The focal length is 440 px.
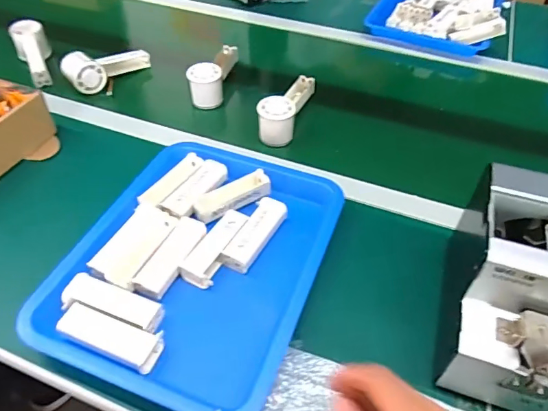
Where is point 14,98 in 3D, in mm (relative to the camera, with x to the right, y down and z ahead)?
(-386, -159, 655)

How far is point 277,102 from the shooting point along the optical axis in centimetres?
68.0

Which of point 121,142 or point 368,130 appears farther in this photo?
point 368,130

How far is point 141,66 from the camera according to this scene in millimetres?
865

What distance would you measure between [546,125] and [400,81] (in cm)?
41.0

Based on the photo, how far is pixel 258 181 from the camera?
58.1 cm

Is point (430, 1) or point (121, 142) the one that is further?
point (430, 1)

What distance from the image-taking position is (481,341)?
383 millimetres

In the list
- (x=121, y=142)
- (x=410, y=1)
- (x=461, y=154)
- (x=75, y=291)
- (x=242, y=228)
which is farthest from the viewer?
(x=410, y=1)

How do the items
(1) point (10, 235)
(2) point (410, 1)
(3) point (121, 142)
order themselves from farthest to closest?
(2) point (410, 1) → (3) point (121, 142) → (1) point (10, 235)

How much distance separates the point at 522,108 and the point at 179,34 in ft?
2.967

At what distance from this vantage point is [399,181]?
0.904 m

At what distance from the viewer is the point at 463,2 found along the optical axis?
98.4cm

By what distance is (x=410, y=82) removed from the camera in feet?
4.260

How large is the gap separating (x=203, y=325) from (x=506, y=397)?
12.14 inches

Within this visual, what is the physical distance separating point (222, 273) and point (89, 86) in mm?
483

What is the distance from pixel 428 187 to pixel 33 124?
71.4cm

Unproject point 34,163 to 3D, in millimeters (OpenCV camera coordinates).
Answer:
(-360, -62, 662)

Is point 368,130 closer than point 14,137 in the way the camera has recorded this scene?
No

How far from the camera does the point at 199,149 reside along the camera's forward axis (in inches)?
24.90

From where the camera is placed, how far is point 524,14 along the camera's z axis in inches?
44.70

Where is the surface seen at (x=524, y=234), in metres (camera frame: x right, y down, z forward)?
(0.253, 0.029, 0.445)

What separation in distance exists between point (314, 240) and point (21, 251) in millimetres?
429
